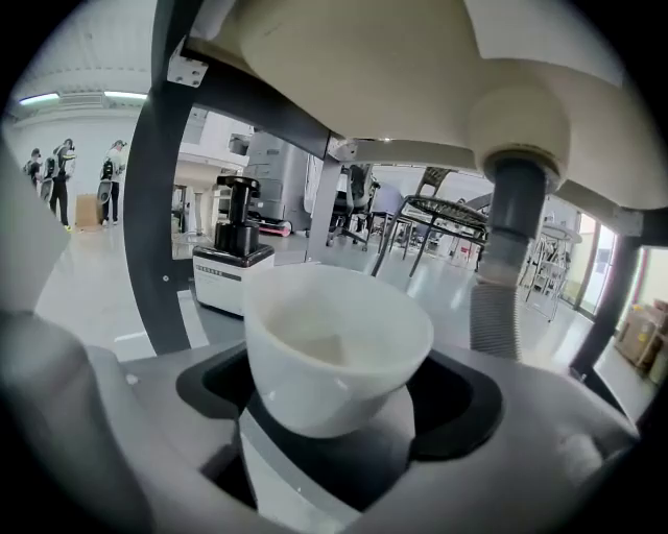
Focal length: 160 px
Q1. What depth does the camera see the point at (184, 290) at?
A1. about 16.9 cm

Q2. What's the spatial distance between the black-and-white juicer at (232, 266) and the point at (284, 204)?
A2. about 124.0 cm

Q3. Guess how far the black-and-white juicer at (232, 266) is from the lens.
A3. about 12.8 cm

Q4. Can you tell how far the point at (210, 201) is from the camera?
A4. about 112.5 cm

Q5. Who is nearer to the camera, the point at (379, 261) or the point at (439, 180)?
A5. the point at (439, 180)

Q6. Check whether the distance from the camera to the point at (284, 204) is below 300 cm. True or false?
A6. true

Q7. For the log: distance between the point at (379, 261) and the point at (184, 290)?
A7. about 64.3 cm

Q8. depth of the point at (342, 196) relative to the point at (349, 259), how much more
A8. about 21.6 cm

